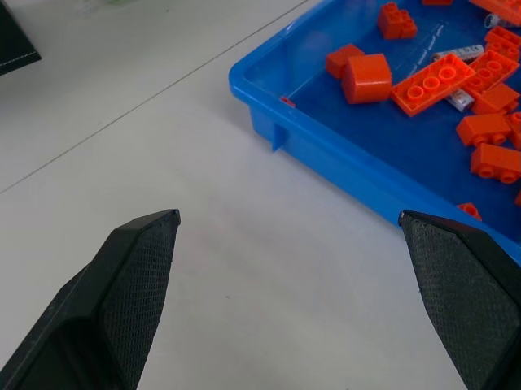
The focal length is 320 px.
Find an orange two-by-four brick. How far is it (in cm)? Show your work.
Position in the image: (492, 162)
Edge pixels: (493, 177), (501, 146)
Size in pixels = √((501 − 493)² + (177 − 146)²) = 32 px
True size ≈ 2.3 cm
Depth = focal length × true size ÷ size in pixels = 320 × 2.3 ÷ 32 = 23.0 cm
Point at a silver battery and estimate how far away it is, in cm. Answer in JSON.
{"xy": [469, 53], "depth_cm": 28.3}
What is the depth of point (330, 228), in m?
0.226
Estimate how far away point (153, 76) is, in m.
0.304
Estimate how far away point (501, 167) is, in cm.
22.3
